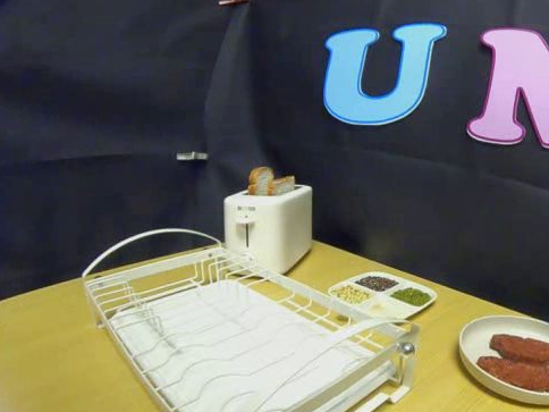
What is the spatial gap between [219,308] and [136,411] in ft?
0.800

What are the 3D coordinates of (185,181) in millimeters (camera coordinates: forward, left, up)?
(1176, 290, 101)

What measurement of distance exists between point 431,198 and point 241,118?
25.98 inches

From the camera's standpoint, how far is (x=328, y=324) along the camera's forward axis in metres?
0.489

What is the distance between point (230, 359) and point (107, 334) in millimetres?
227

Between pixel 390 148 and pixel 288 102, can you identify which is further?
pixel 288 102

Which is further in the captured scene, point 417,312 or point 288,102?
point 288,102

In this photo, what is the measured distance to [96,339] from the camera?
19.01 inches

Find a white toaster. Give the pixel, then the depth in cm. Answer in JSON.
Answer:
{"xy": [268, 224], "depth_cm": 62.3}

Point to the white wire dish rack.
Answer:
[245, 352]

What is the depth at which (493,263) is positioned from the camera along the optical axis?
0.593 meters

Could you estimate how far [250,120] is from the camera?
109.8 cm

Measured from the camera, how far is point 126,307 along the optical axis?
0.558 m

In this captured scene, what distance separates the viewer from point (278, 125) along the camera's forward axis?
1.013 metres

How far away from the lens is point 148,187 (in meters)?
1.110

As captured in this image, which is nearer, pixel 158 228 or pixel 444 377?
pixel 444 377

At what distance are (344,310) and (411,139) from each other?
18.81 inches

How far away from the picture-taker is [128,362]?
42.1 centimetres

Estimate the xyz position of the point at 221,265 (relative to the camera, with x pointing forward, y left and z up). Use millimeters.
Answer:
(663, 97, -115)
